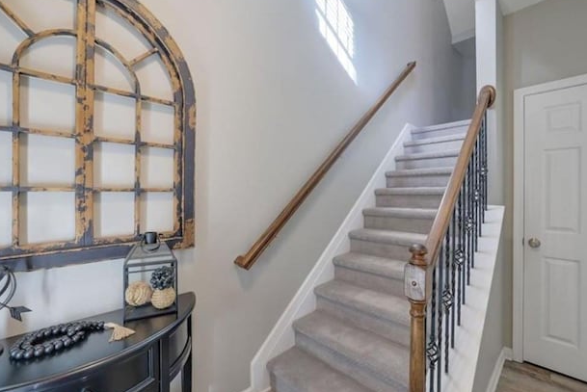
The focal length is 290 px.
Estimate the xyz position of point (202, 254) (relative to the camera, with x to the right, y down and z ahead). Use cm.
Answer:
(-47, 31, 154)

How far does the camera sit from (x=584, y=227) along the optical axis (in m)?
2.09

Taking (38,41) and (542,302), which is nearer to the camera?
(38,41)

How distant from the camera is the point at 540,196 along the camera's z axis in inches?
89.4

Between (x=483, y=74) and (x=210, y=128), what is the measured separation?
2.22 m

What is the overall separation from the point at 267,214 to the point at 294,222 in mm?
264

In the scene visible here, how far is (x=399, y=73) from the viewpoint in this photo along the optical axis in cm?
313

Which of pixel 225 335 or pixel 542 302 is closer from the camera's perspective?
pixel 225 335

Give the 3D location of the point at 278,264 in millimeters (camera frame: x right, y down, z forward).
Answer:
(-99, 447, 1913)

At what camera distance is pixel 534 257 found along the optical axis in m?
2.31

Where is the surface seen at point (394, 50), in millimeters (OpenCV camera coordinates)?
(1081, -1552, 3078)

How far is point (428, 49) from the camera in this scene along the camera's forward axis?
11.9ft

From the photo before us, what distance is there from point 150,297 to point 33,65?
3.21 feet

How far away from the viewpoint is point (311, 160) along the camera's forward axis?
7.03 feet

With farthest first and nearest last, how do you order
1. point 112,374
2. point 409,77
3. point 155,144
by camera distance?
point 409,77 → point 155,144 → point 112,374

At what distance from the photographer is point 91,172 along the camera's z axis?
1.17 meters

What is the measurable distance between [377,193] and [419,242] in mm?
808

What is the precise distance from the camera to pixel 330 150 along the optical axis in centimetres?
230

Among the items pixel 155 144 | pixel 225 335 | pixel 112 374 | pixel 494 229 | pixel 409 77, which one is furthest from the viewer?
pixel 409 77

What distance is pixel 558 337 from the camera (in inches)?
86.4

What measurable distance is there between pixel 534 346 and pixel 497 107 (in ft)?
6.30

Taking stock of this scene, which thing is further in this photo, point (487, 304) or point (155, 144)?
point (487, 304)

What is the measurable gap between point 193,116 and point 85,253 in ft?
2.51
